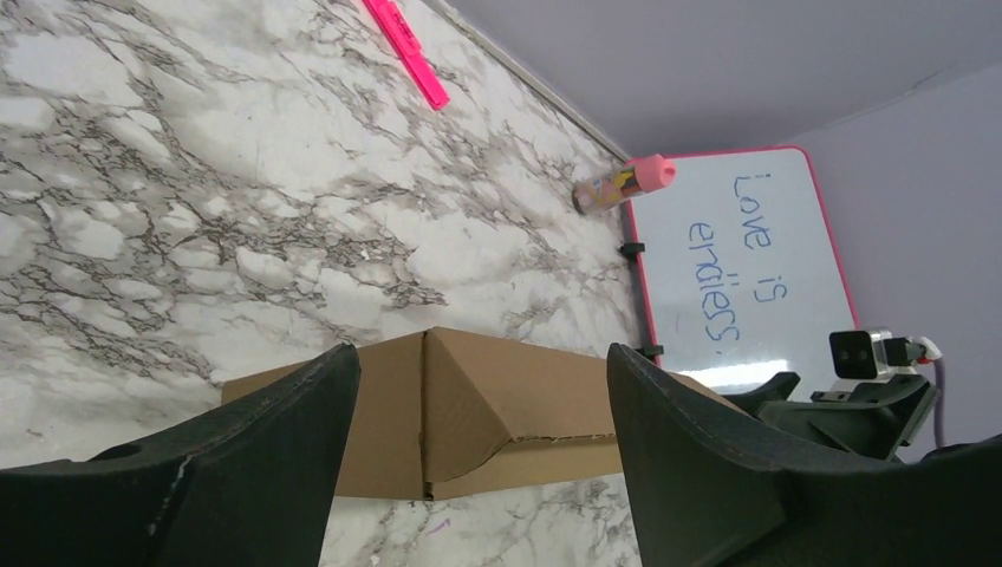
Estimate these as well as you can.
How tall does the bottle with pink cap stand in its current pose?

5.0 inches

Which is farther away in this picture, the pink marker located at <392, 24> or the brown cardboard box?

the pink marker

